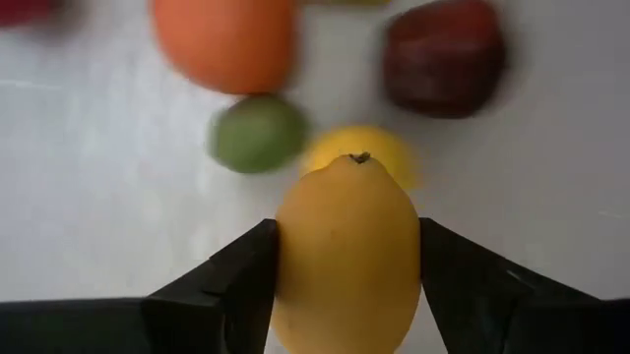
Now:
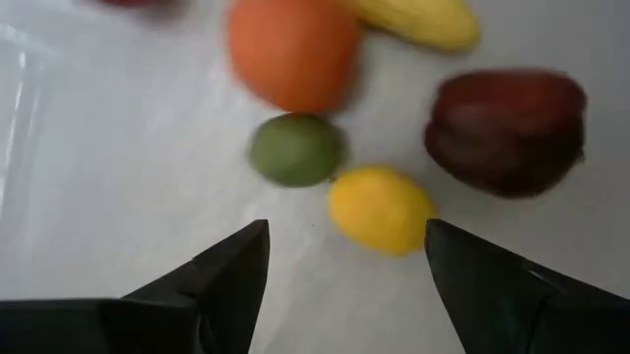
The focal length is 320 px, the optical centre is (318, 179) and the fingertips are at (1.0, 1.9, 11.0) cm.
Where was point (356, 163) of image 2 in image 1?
[321, 130]
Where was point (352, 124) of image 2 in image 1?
[306, 92]
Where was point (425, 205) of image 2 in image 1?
[404, 150]
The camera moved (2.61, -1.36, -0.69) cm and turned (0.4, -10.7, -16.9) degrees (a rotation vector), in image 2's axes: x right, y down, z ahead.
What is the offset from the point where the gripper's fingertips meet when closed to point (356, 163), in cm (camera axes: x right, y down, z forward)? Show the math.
Match in image 1: (321, 130)
Lens distortion: small
With the camera's turn undone = (321, 130) rotated by (-0.4, 10.7, 16.9) degrees = (395, 143)
Parallax in x = 395 - 356 = 39 px
Pixels from centre = 395 - 318 = 77 px
Depth = (focal length * move right - pixels from centre * move ahead) / parallax = (320 * 2.61 - 77 * (-0.69)) / 39 = (835.2 - (-53.13)) / 39 = 888.33 / 39 = 22.8 cm
Right of the camera = (x - centre x) * depth / focal length = (356 - 318) * 22.8 / 320 = 2.7 cm
Down from the camera = (y - centre y) * depth / focal length = (163 - 179) * 22.8 / 320 = -1.1 cm
Offset = (right, down, depth) - fingertips = (2.7, -1.1, 22.8) - (1.0, 1.9, 11.0) = (1.7, -3.0, 11.8) cm
Between the fingers? no
